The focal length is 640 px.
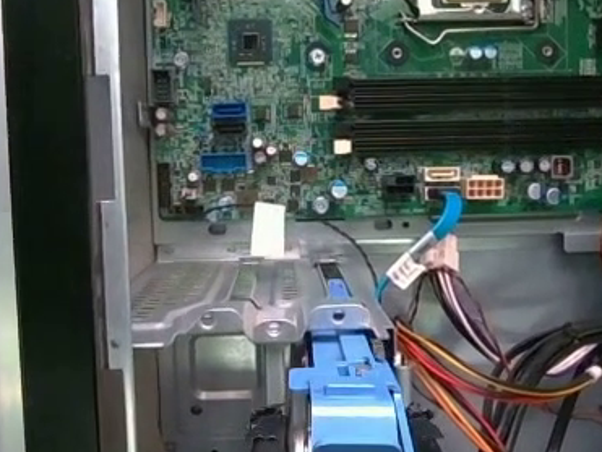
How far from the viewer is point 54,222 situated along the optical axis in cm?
16.0

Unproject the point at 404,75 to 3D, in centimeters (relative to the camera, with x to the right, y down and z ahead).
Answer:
(5.1, -7.5, 31.3)

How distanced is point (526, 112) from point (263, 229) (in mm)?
148

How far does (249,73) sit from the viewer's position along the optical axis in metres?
0.311

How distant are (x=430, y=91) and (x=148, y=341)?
193 millimetres

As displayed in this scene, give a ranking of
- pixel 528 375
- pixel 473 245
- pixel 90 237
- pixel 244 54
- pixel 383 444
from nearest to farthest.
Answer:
pixel 383 444 → pixel 90 237 → pixel 528 375 → pixel 244 54 → pixel 473 245

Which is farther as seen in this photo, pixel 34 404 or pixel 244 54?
pixel 244 54

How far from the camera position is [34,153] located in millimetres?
158

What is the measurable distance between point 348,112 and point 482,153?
0.070 meters

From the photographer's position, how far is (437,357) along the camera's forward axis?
0.926 feet

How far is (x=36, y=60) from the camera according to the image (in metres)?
0.155

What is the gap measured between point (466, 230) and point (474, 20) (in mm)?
106

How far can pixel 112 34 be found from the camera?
0.162 metres

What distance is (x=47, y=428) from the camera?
0.542ft

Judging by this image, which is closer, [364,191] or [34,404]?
[34,404]

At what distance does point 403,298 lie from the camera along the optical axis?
33.1 cm

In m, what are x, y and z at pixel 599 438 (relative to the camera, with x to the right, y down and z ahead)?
(0.161, 0.114, 0.349)

